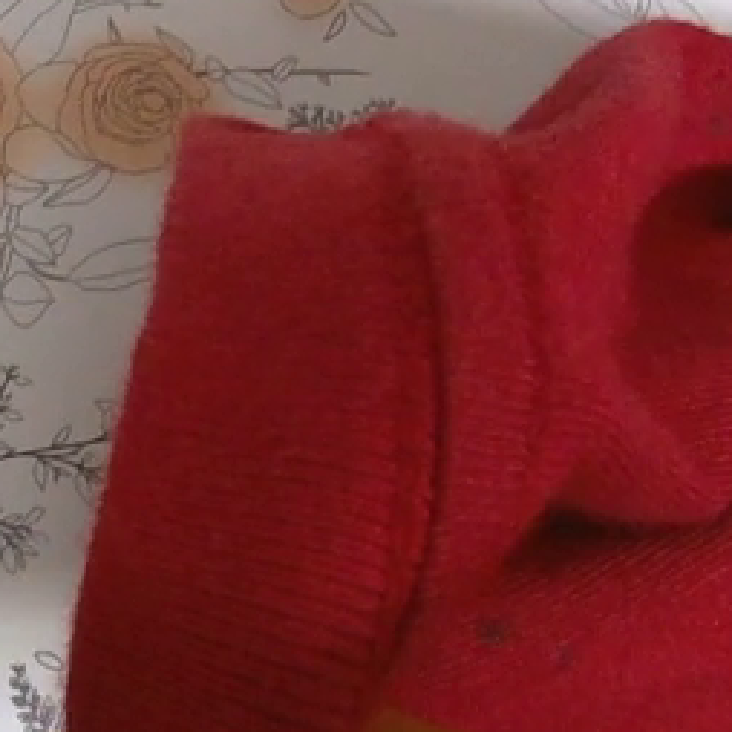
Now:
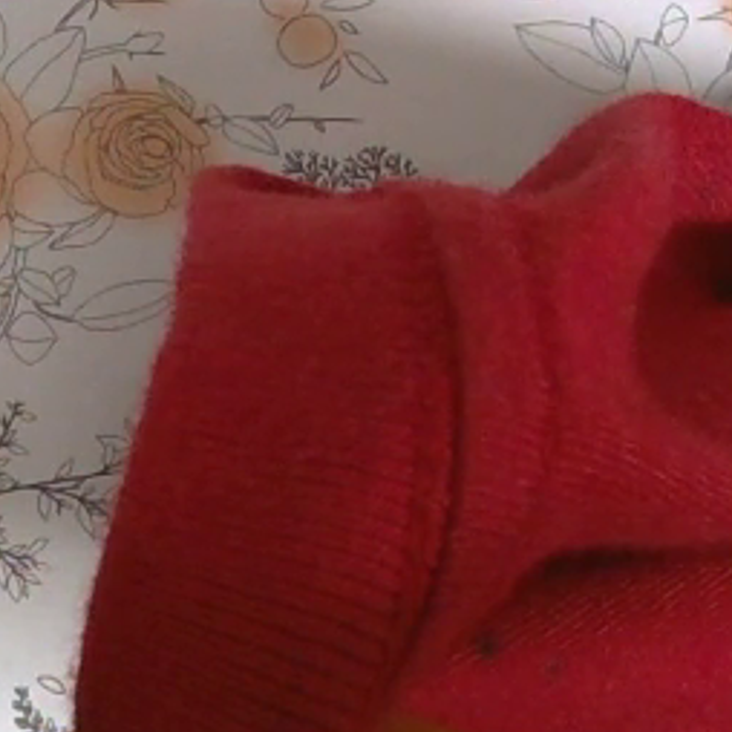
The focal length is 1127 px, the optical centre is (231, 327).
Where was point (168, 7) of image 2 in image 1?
out of view
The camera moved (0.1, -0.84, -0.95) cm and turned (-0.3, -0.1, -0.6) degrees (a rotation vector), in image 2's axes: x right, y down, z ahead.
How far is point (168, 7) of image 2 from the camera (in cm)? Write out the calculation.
In image 1: out of view, so can't triangulate
Depth by eye ≈ 22.7 cm
